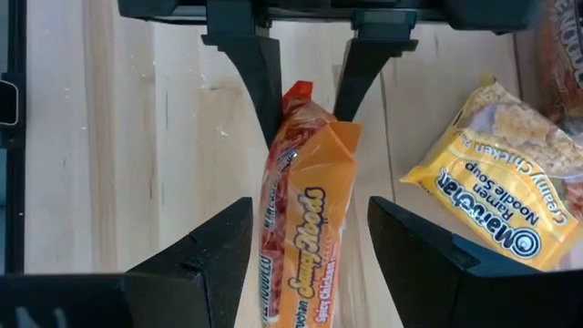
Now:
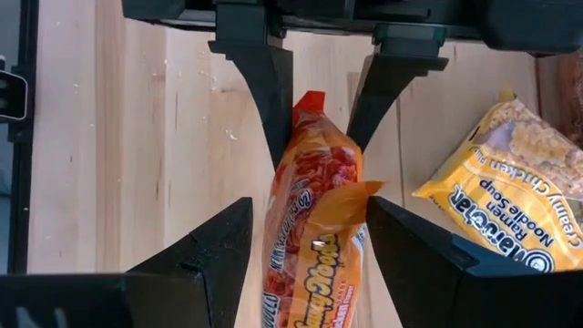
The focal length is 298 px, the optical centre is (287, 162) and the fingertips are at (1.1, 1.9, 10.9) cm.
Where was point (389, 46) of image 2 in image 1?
[366, 30]
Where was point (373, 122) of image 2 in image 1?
[356, 100]
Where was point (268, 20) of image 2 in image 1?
[254, 12]
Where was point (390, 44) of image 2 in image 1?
[367, 29]
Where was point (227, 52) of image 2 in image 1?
[218, 44]
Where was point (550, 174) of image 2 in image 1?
[532, 154]
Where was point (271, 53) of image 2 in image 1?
[259, 43]
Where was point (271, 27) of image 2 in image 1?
[257, 19]
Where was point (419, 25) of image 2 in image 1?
[392, 11]
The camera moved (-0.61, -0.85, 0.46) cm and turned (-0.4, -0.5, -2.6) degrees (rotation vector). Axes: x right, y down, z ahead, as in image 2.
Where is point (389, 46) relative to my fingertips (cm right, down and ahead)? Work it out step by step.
Same point in image 1: (366, 30)
Lens distortion: small
Without the rotation = (366, 30) rotated by (0.4, 0.5, 2.6) degrees = (375, 31)
Parallax in y = 31 - 46 = -15 px
Pixels from centre = 31 - 162 = -131 px
Depth = (focal length * move down - pixels from centre * move ahead) / parallax = (298 * (-0.85) - (-131) * 0.46) / (-15) = (-253.3 - (-60.26)) / (-15) = -193.04 / (-15) = 12.9 cm
Right of the camera = (x - centre x) * depth / focal length = (389 - 287) * 12.9 / 298 = 4.4 cm
Down from the camera = (y - centre y) * depth / focal length = (46 - 162) * 12.9 / 298 = -5.0 cm
Offset = (right, down, depth) - fingertips = (4.4, -5.0, 12.9) - (1.1, 1.9, 10.9) = (3.3, -6.9, 2.0) cm
Is that point where the fingertips would close? no
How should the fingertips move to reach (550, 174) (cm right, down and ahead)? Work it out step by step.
Same point in image 1: (532, 154)
Lens distortion: small
Without the rotation = (532, 154) rotated by (0.4, 0.5, 2.6) degrees = (537, 163)
Parallax in x = 537 - 550 = -13 px
Pixels from centre = 537 - 287 = 250 px
Depth = (focal length * move right - pixels from centre * move ahead) / parallax = (298 * (-0.61) - 250 * 0.46) / (-13) = (-181.78 - 115) / (-13) = -296.78 / (-13) = 22.8 cm
Right of the camera ~ 20.4 cm
Down from the camera ~ 0.9 cm
Offset = (right, down, depth) - fingertips = (20.4, 0.9, 22.8) - (1.1, 1.9, 10.9) = (19.3, -1.0, 11.9) cm
Is that point where the fingertips would close? no
